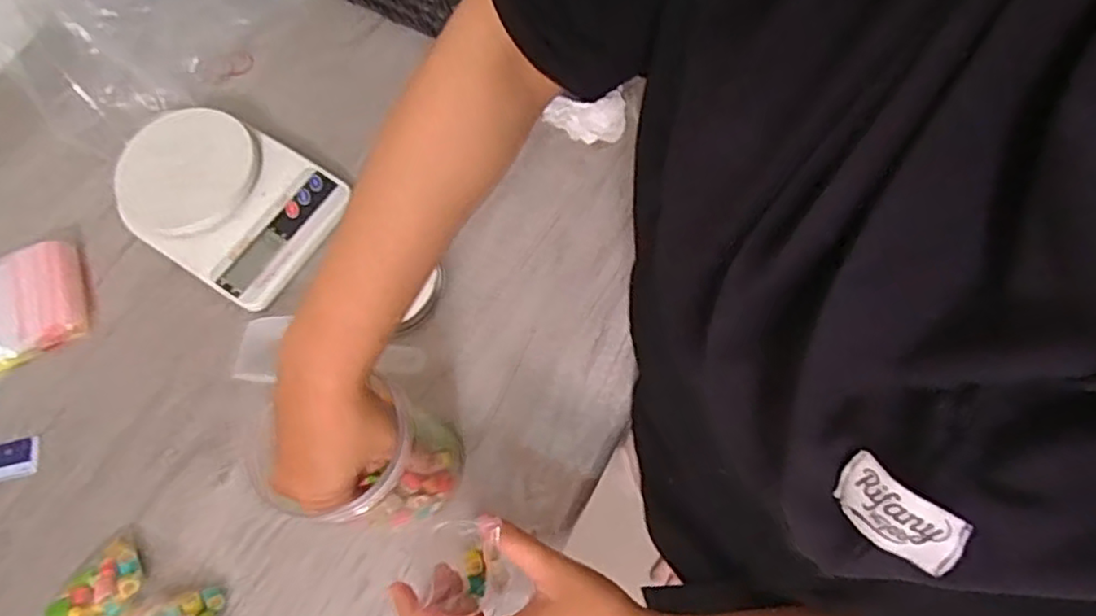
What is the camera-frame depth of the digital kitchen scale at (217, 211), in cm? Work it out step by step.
Edge pixels: (132, 137), (311, 257)
Actual span across the line of sight ≈ 17.9 cm
Span in the image = sqrt((311 - 132)^2 + (257 - 137)^2) = 216 px
Focal length ≈ 640 px
Distance from the camera = focal length * actual span / span in the image = 640 * 17.9 / 216 = 53.0 cm
